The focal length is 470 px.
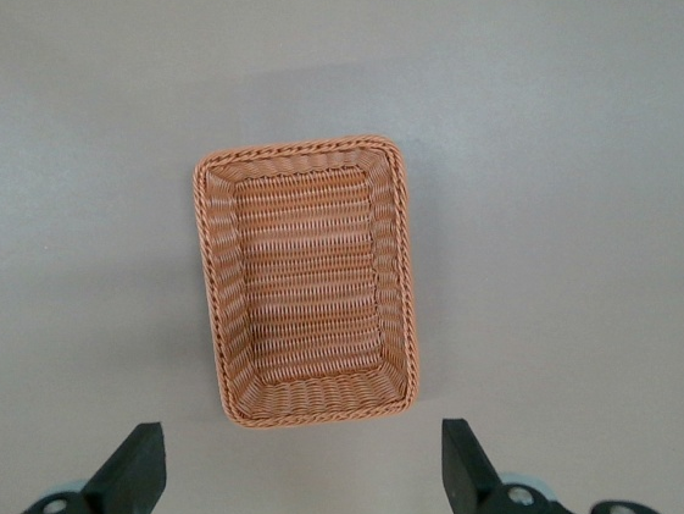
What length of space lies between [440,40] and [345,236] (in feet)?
0.88

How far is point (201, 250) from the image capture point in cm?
55.6

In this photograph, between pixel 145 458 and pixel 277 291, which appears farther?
pixel 277 291

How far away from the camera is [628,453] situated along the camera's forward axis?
665 millimetres

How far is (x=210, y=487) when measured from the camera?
664 millimetres

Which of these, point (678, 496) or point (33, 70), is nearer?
point (33, 70)

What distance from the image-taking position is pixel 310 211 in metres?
0.61

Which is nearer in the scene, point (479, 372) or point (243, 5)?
point (243, 5)

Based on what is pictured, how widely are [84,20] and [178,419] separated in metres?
0.53

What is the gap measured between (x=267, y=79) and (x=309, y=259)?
0.23 metres

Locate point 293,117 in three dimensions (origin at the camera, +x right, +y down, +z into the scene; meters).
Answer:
(-0.062, -0.175, 0.593)

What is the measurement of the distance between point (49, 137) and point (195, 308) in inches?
11.28

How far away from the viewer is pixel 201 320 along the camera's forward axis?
63.0 cm

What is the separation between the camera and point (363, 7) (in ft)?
1.89

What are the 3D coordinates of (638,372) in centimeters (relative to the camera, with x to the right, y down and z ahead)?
(40.6, 15.9, 64.8)

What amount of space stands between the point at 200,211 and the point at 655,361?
24.91 inches

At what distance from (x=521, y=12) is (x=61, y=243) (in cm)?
65.5

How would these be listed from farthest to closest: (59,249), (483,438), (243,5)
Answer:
(483,438) > (59,249) > (243,5)

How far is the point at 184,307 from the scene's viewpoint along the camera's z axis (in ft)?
2.06

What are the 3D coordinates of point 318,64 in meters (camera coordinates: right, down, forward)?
(-0.029, -0.239, 0.584)

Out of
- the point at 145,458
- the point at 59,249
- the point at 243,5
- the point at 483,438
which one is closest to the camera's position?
the point at 145,458

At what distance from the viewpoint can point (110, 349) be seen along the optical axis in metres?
0.63

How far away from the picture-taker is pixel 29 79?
0.58 meters
